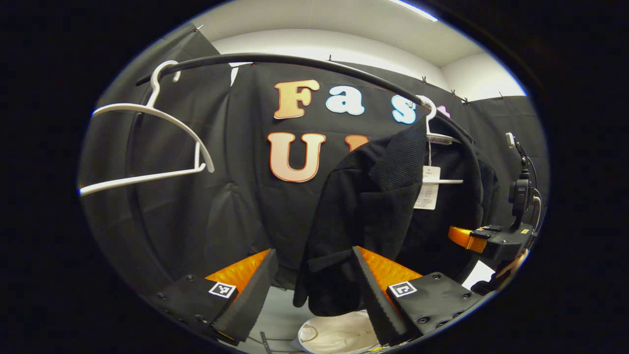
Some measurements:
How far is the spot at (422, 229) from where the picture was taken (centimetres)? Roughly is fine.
25cm
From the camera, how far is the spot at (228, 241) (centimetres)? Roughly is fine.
87cm
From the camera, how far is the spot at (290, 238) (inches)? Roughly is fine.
41in
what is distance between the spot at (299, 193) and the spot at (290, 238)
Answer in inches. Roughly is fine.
15in
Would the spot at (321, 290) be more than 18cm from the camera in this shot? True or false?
true
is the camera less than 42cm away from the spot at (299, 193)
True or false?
false
